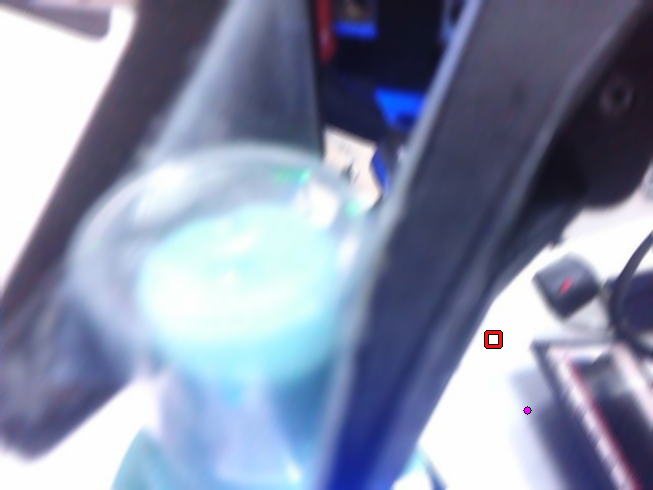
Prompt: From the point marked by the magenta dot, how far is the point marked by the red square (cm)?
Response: approximately 6.7 centimeters

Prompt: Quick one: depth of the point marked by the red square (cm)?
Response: approximately 43.7 centimeters

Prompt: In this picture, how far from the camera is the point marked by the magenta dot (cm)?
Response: approximately 40.6 centimeters

